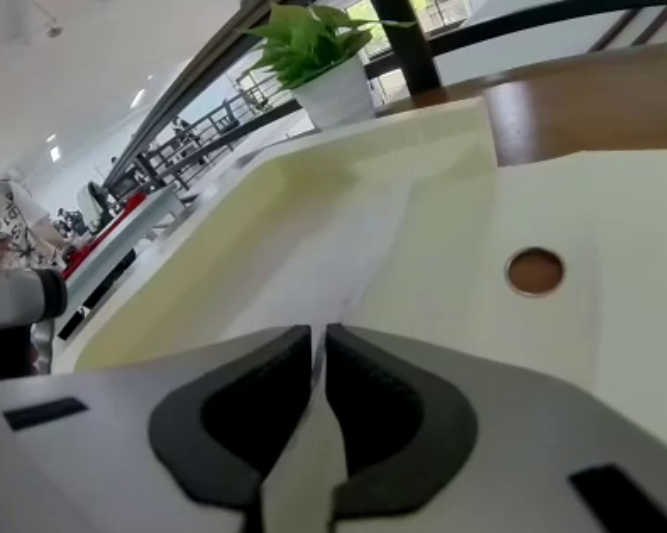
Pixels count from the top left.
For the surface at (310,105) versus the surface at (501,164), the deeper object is the surface at (310,105).
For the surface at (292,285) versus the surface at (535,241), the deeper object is the surface at (292,285).
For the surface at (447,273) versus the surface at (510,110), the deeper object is the surface at (510,110).
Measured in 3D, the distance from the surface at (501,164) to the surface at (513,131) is 5.5cm.
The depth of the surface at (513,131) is 17.3cm.
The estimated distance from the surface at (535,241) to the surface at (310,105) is 28.5cm.
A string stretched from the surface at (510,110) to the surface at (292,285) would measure 25.8cm.
